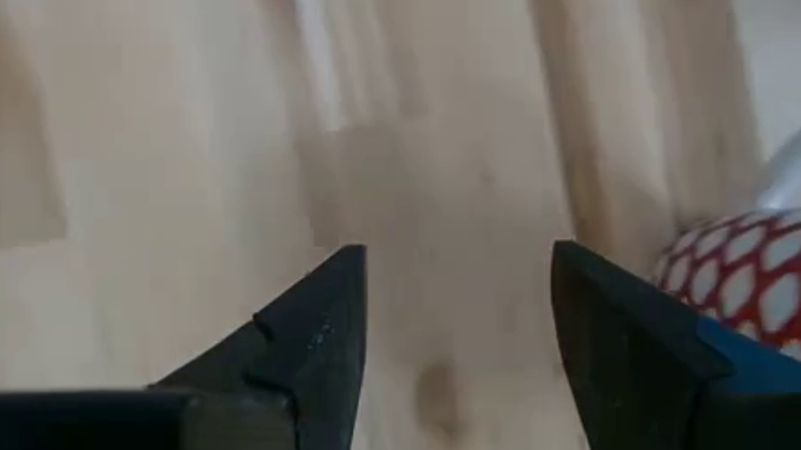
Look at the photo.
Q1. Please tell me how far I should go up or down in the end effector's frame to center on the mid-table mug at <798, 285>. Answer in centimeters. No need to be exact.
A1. Go 3cm down.

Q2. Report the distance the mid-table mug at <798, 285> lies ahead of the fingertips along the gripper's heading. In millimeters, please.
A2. The mid-table mug at <798, 285> is 37mm ahead.

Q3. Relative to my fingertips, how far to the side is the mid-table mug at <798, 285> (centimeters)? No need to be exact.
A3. 9cm to the right, more or less.

